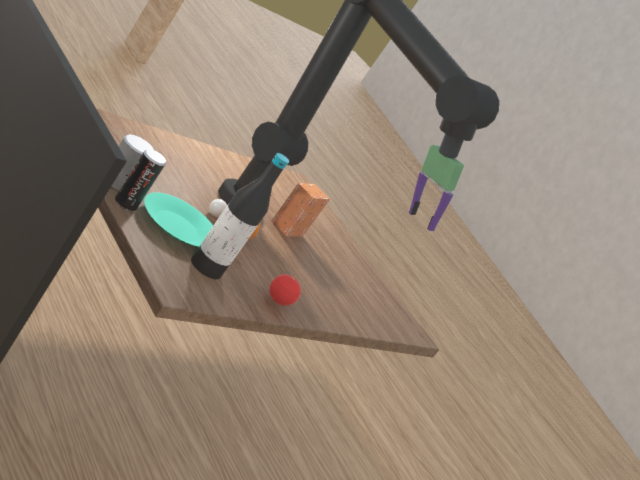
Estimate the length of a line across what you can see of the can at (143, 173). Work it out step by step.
Physical size ≈ 14.1 cm
Edge pixels: (122, 208), (157, 153)
Size in pixels = sqrt((157 - 122)^2 + (208 - 153)^2) = 65 px
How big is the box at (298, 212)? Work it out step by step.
Physical size ≈ 14.6 cm
Edge pixels: (283, 233), (316, 187)
Size in pixels = sqrt((316 - 283)^2 + (233 - 187)^2) = 57 px
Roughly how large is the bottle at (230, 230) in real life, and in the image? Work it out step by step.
Physical size ≈ 30.8 cm
Edge pixels: (201, 273), (283, 156)
Size in pixels = sqrt((283 - 201)^2 + (273 - 156)^2) = 143 px
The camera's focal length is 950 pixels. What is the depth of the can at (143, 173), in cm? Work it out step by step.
Depth = focal length * physical size / size in pixels = 950 * 14.1 / 65 = 206.1 cm
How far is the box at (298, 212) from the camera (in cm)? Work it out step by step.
Depth = focal length * physical size / size in pixels = 950 * 14.6 / 57 = 243.3 cm
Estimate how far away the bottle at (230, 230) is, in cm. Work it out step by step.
Depth = focal length * physical size / size in pixels = 950 * 30.8 / 143 = 204.6 cm
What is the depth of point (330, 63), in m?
2.232
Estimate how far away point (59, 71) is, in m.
1.674
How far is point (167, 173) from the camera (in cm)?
229.6
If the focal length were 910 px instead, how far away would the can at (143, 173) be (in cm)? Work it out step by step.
Depth = focal length * physical size / size in pixels = 910 * 14.1 / 65 = 197.4 cm
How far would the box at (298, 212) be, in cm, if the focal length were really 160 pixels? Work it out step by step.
Depth = focal length * physical size / size in pixels = 160 * 14.6 / 57 = 41.0 cm
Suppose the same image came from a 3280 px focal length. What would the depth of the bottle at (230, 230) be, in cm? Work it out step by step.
Depth = focal length * physical size / size in pixels = 3280 * 30.8 / 143 = 706.5 cm
